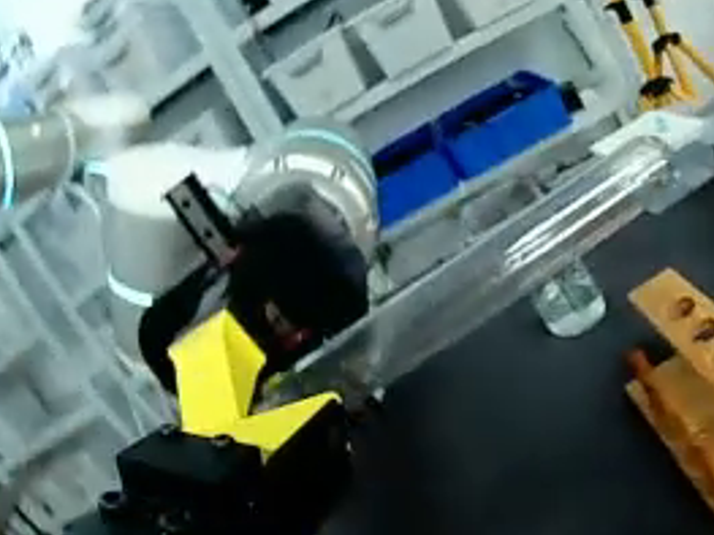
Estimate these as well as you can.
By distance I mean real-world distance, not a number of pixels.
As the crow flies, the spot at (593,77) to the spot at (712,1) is 75 cm.
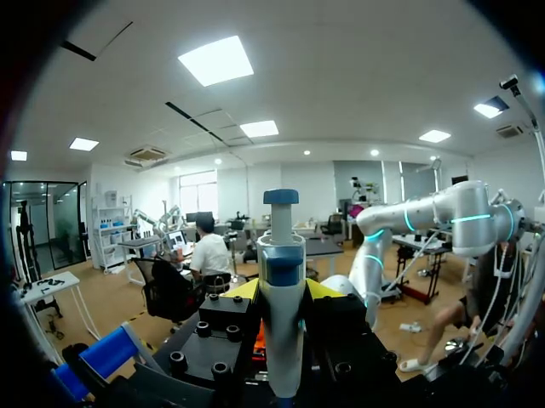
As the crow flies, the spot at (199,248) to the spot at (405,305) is 245 cm.
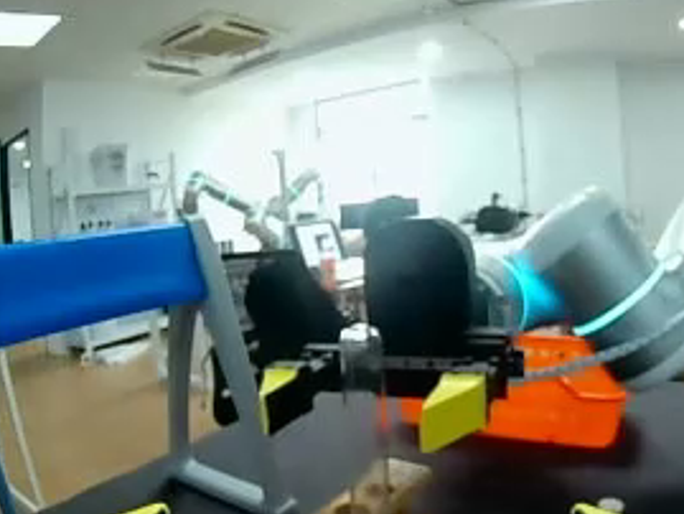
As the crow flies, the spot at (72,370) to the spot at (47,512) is 393 cm.
